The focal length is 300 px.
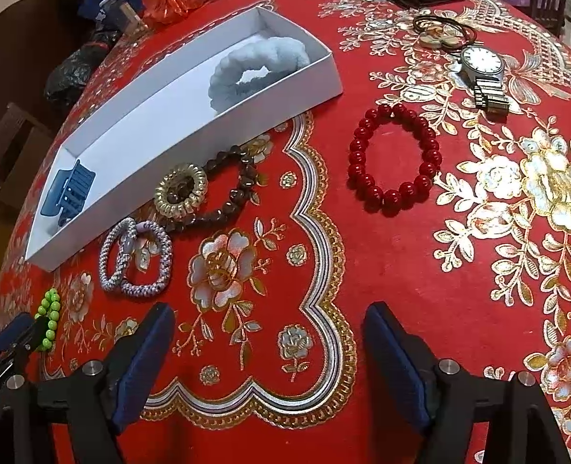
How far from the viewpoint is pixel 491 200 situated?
0.407ft

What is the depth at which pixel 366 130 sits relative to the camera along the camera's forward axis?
0.542 ft

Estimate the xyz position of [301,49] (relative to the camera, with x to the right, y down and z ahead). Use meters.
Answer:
(0.013, -0.130, 0.182)

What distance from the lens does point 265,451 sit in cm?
10.8

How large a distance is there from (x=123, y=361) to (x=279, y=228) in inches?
4.26

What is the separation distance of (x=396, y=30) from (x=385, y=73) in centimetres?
7.9

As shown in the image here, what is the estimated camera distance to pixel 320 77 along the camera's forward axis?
0.180 metres

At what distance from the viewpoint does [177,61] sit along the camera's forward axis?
30.9 centimetres

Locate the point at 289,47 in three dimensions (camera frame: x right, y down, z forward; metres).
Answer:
(0.004, -0.127, 0.175)

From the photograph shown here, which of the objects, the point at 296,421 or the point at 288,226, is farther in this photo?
the point at 288,226

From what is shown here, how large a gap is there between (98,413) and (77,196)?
0.927 ft

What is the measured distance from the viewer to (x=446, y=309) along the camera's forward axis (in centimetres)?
11.2

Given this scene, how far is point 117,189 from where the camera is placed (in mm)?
193

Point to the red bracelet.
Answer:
[394, 158]

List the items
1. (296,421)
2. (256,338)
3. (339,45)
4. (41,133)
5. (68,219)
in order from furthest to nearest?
(41,133) > (68,219) > (339,45) > (256,338) > (296,421)

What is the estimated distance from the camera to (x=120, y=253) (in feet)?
0.635

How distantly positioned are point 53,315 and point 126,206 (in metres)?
0.126

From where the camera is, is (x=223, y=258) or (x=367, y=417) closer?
(x=367, y=417)
